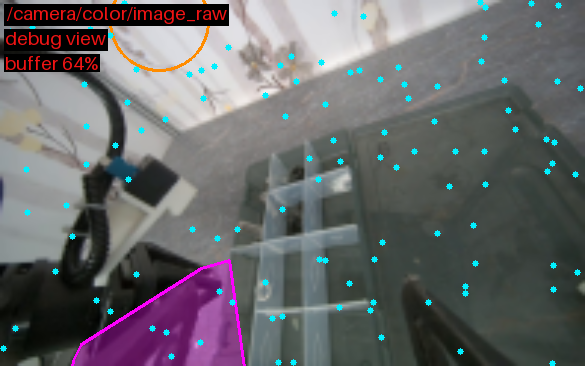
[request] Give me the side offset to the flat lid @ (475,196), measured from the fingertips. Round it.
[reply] Estimate: 0.19 m to the right.
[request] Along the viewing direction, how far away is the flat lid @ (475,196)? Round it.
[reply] That's 0.23 m.
